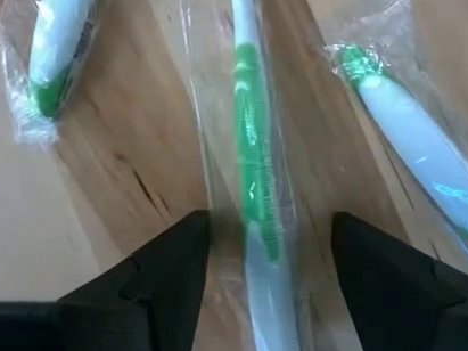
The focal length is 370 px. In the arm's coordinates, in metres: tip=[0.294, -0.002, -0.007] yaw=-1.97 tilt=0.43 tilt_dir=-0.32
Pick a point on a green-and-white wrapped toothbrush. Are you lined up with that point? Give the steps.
Green-and-white wrapped toothbrush: at (254, 190)
Spot straight below the gripper: (273, 235)
Error right in the picture: about -0.005 m
Error up in the picture: about 0.013 m
Picture right, in the arm's axes = (cos(yaw), sin(yaw)) = (cos(-1.97), sin(-1.97)) = (-0.389, -0.921)
Picture up, in the arm's axes = (-sin(yaw), cos(yaw)) = (0.921, -0.389)
Move = error right * picture right + error up * picture up = -0.005 * (-0.389, -0.921) + 0.013 * (0.921, -0.389) = (0.014, 0.000) m
Target = tip + move = (0.294, -0.002) + (0.014, 0.000) = (0.308, -0.002) m
Length of the move = sqrt(0.014^2 + 0.000^2) = 0.014 m
Lined up (within 0.02 m)? 0.014 < 0.02, so yes
